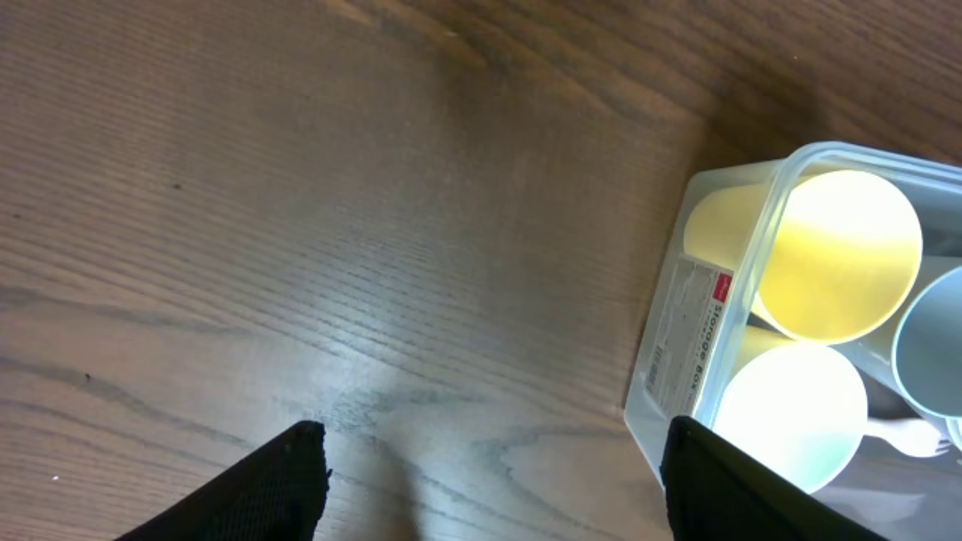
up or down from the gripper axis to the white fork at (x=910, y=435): Down.
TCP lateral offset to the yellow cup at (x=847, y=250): Right: 17.2 centimeters.
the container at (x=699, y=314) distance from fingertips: 16.8 centimeters.
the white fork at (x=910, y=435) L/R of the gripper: Right.
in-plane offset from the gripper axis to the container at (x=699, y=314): Right: 10.1 centimeters / down: 4.7 centimeters.
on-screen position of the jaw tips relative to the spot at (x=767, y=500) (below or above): Above.
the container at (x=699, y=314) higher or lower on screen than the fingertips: Higher.
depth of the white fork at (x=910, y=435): 32.0 centimeters.
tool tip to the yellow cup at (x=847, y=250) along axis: 14.0 centimeters.
